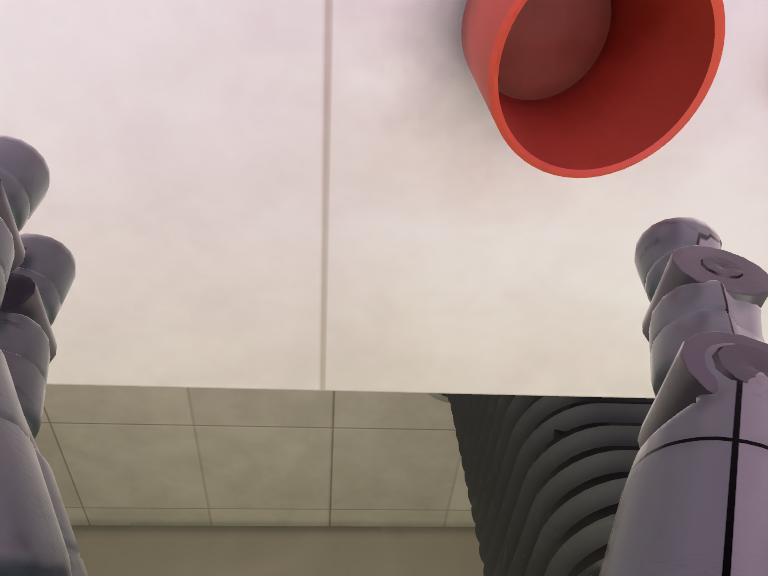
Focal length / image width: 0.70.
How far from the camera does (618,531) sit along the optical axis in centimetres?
6.6

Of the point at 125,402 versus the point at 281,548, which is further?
the point at 281,548

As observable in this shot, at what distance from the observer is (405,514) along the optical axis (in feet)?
6.15

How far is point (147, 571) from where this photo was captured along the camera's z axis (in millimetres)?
1722

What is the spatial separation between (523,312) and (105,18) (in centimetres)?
25.4

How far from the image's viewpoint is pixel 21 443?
2.17 inches

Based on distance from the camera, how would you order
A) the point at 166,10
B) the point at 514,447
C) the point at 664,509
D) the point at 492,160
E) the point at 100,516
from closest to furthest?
the point at 664,509 < the point at 166,10 < the point at 492,160 < the point at 514,447 < the point at 100,516

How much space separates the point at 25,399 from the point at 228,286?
21.7 centimetres

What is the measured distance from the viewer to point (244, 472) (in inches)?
67.41

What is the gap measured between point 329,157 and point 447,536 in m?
1.89

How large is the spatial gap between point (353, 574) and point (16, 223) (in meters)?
1.91

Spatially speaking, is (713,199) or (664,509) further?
(713,199)

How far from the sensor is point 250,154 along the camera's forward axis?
26.2 centimetres

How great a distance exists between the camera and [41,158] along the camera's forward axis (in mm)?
115

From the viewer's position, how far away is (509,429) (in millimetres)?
753

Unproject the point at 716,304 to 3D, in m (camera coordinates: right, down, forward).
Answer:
(0.058, 0.003, 0.096)

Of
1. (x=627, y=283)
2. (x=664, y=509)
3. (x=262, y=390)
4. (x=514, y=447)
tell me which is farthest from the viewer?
(x=262, y=390)

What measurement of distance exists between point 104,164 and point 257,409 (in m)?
1.38

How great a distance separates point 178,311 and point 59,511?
0.25 m

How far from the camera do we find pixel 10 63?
0.23 meters

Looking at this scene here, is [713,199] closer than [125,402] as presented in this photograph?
Yes

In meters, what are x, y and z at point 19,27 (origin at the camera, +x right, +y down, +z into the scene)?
(-0.151, -0.108, 0.227)

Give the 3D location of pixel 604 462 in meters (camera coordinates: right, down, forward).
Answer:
(0.237, 0.188, 0.588)
